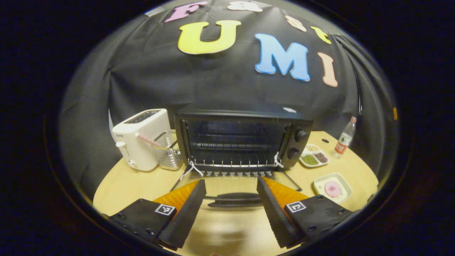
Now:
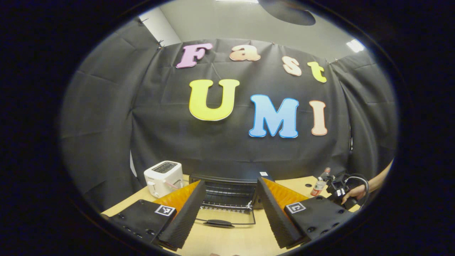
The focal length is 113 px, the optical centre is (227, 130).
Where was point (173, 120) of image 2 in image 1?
[157, 63]
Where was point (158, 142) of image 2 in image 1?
[139, 95]
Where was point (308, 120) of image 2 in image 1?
[319, 68]
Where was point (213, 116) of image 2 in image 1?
[209, 48]
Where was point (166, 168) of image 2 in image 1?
[145, 118]
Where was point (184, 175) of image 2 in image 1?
[175, 132]
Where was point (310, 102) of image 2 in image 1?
[319, 53]
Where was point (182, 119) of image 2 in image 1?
[169, 59]
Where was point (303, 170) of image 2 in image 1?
[316, 122]
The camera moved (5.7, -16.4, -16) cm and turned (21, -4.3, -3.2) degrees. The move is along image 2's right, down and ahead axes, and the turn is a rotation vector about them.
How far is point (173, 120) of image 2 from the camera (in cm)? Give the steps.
In image 1: (157, 63)
Lens distortion: too large to triangulate
Depth ≈ 71.2 cm
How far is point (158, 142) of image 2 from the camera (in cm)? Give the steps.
In image 1: (139, 95)
Lens distortion: too large to triangulate
Depth ≈ 72.8 cm
